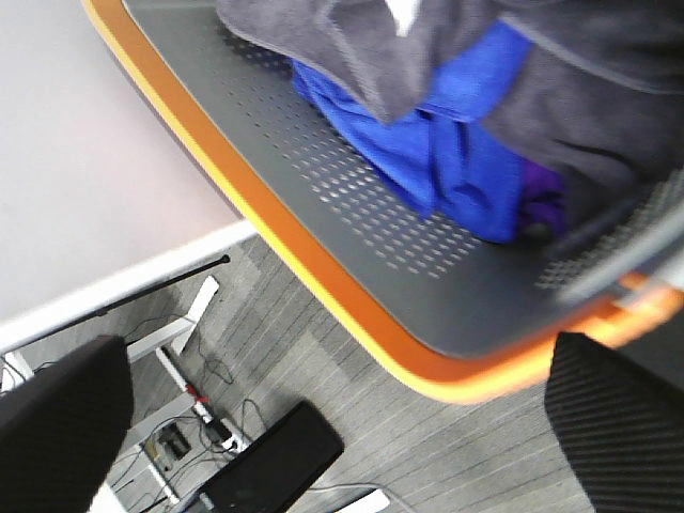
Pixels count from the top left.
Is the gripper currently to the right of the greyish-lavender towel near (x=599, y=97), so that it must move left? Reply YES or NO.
NO.

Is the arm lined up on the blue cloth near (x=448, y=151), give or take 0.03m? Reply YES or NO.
NO.

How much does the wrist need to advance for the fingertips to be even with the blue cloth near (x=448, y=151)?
26.8cm.

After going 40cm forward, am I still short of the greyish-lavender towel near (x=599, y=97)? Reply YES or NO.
NO.

